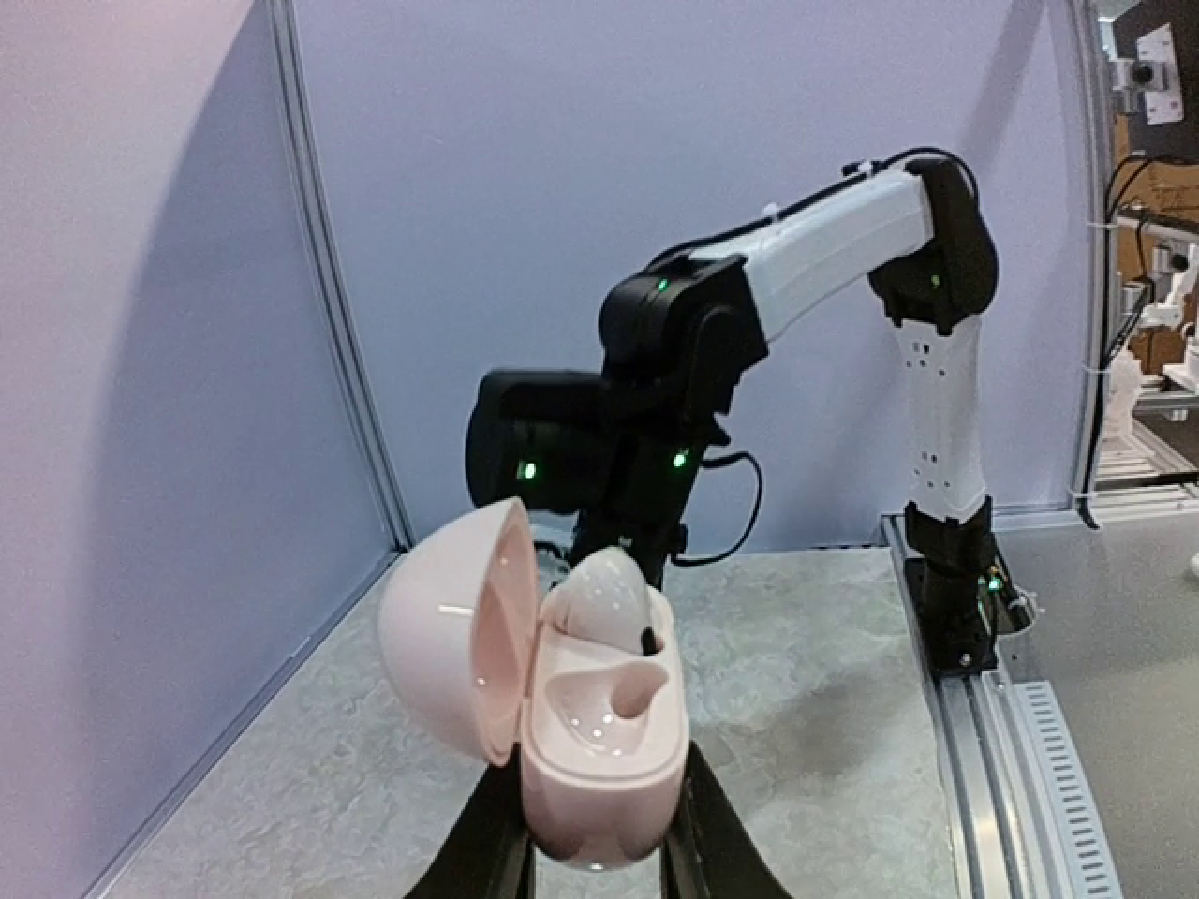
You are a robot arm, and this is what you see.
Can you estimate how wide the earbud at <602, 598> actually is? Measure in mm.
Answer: 13 mm
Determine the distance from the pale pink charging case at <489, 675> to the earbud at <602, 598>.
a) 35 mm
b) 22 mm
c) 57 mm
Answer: b)
